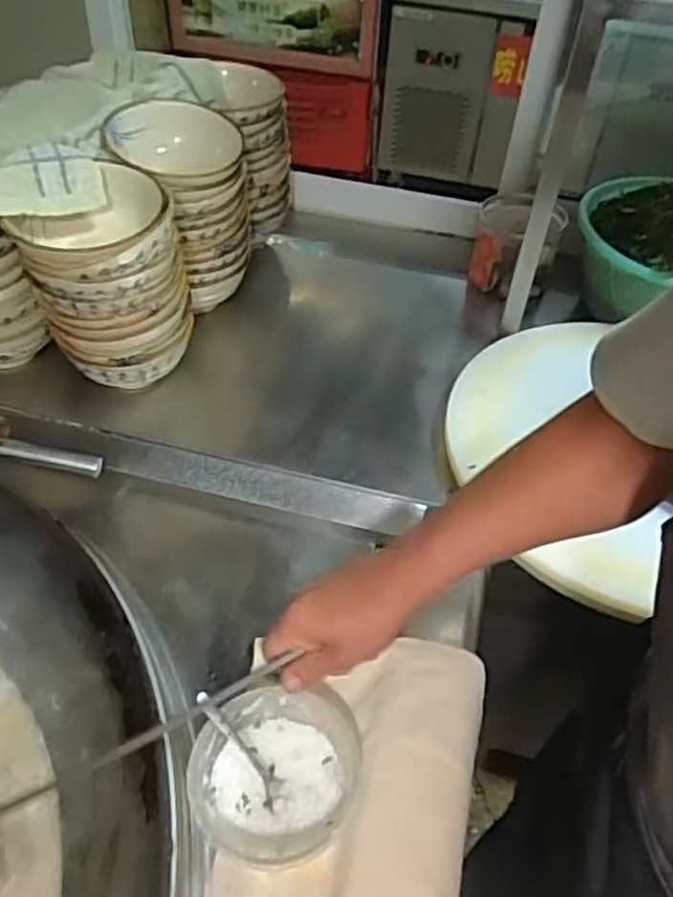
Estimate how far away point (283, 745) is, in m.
0.592
